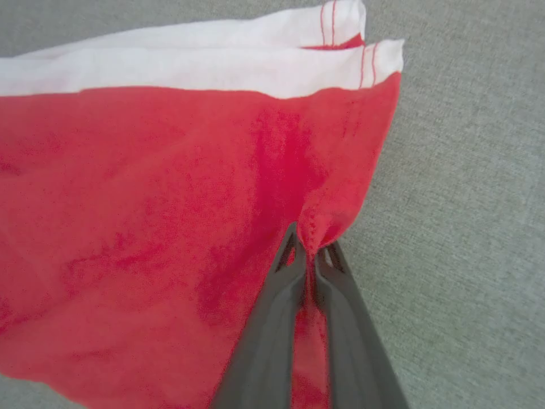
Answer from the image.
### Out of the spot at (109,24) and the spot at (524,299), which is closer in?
Pretty sure it's the spot at (524,299).

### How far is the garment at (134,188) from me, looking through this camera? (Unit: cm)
12.3 cm or so.

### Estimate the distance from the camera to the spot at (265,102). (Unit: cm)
The camera is 12.2 cm from the spot at (265,102).

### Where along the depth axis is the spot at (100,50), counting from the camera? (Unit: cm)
I'd estimate 14.0 cm.

